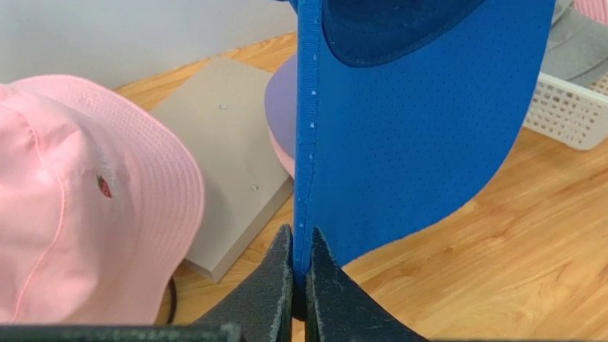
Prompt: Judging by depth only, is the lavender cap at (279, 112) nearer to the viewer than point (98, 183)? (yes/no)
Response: No

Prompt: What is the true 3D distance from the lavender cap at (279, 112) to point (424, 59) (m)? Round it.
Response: Around 0.31 metres.

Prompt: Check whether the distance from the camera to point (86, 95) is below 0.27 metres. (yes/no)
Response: No

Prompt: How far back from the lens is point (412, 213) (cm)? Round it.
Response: Somewhere near 20 centimetres.

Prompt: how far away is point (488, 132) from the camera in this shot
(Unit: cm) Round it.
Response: The depth is 21 centimetres.

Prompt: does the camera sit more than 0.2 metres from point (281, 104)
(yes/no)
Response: Yes

